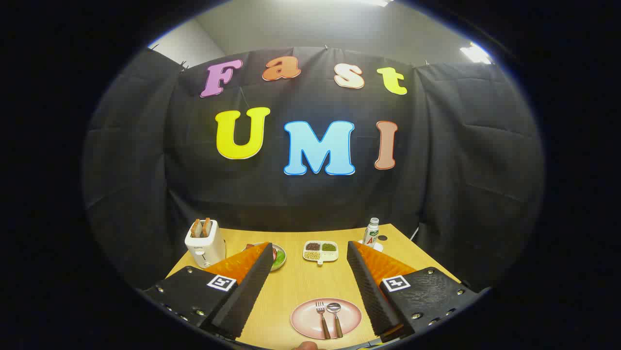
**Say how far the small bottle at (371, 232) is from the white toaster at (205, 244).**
64.8 centimeters

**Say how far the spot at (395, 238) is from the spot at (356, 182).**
43.4 centimeters

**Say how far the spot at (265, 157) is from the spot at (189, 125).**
52.2 centimeters

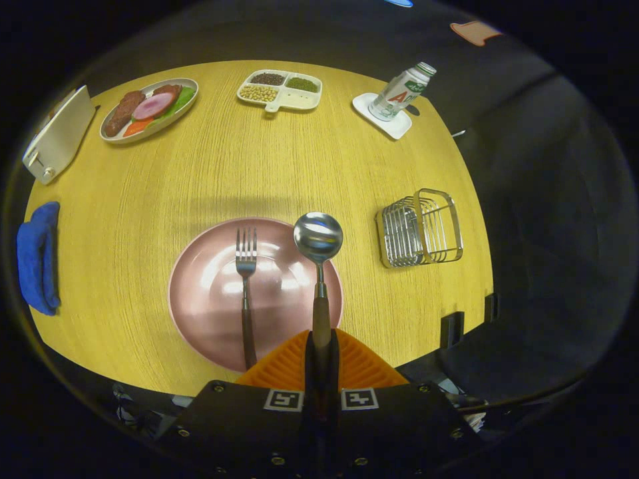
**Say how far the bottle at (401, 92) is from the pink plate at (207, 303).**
51.2 centimeters

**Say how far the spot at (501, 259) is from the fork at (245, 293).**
87.1 centimeters

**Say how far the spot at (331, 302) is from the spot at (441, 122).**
72.2 centimeters

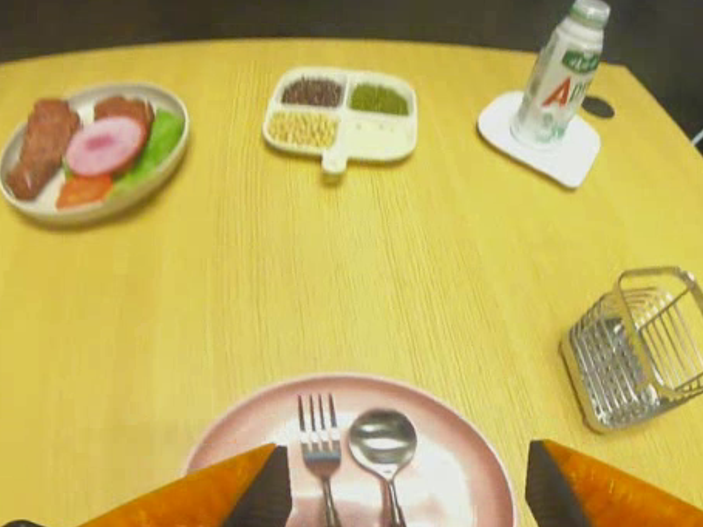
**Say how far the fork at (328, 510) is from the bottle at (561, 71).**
48.9 centimeters

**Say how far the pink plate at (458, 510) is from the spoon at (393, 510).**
4.0 centimeters

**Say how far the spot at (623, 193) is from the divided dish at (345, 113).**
32.5 centimeters

